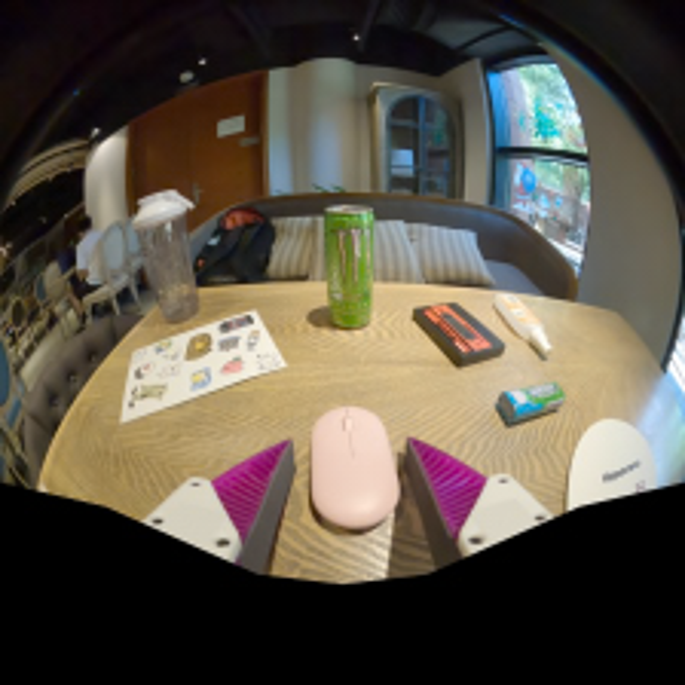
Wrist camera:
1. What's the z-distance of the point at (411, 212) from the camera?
Approx. 120 centimeters
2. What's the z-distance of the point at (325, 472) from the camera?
Approx. 16 centimeters
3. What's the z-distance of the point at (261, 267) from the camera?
Approx. 109 centimeters
